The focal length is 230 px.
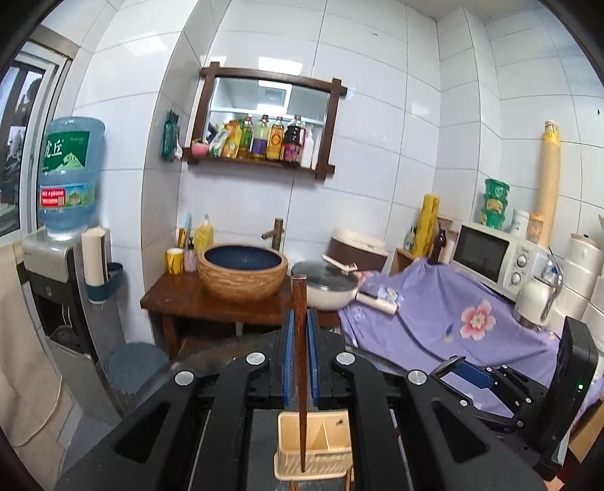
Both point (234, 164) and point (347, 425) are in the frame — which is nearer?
point (347, 425)

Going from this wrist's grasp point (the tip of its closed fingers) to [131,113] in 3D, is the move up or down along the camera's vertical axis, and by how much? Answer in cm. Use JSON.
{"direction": "up", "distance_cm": 55.5}

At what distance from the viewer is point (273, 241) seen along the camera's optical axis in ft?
3.729

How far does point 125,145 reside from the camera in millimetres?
596

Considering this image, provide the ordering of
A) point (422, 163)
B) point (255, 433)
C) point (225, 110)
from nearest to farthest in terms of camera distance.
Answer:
point (255, 433) → point (225, 110) → point (422, 163)

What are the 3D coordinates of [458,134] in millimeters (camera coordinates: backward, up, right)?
(-1007, 714, 940)

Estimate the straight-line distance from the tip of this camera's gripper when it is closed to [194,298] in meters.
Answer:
0.832

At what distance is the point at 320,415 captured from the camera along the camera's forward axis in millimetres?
289

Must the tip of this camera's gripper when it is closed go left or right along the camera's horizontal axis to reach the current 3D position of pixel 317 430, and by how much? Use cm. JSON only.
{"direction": "right", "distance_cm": 2.6}

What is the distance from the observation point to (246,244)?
3.671ft

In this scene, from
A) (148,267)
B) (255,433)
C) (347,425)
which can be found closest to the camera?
(347,425)

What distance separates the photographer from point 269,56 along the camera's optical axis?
0.902 metres

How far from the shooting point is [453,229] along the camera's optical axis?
3.389 feet

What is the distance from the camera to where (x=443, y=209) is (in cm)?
118.8

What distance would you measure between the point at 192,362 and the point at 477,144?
1567 mm

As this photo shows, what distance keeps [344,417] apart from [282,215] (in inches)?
40.14

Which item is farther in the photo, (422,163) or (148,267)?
(422,163)

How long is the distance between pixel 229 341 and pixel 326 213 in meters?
0.839

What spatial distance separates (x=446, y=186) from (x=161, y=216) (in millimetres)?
1541

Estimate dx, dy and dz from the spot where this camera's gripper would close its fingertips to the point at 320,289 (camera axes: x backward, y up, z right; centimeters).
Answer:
(-71.5, -9.5, 7.1)

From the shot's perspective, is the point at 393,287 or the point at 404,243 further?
the point at 404,243

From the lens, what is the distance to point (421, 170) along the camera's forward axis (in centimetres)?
124.1

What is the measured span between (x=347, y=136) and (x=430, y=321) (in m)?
1.005

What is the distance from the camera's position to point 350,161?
116.3cm

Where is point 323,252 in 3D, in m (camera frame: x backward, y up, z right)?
(-1.288, 0.008, 0.124)

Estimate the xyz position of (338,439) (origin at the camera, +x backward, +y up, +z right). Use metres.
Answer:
(-0.304, -0.320, 0.064)

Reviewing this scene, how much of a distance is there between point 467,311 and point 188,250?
1269 millimetres
